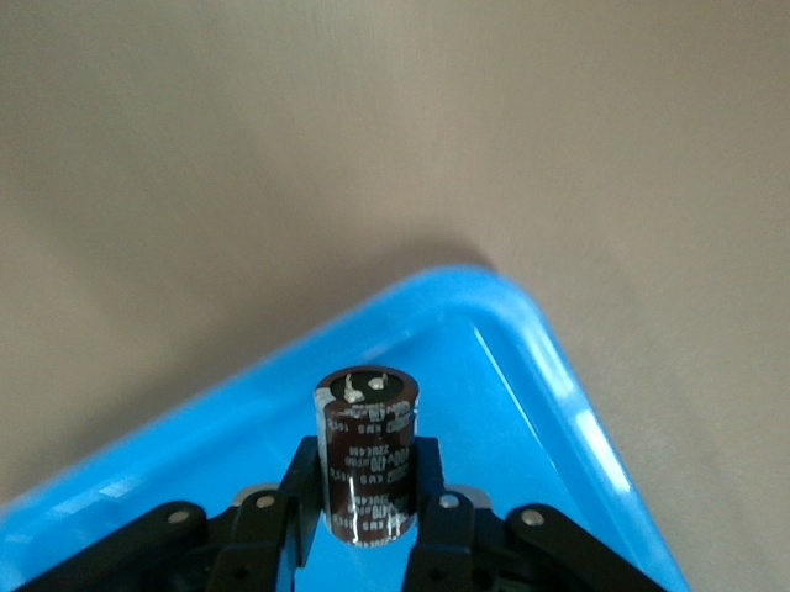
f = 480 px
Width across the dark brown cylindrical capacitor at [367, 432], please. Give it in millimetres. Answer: 27 millimetres
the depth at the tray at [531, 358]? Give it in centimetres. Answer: 17.6 centimetres
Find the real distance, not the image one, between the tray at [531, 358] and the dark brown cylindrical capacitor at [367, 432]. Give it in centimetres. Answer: 7.7 centimetres
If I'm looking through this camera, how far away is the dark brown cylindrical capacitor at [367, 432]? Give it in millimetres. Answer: 126 millimetres
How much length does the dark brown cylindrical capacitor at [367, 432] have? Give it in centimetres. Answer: 5.2 centimetres
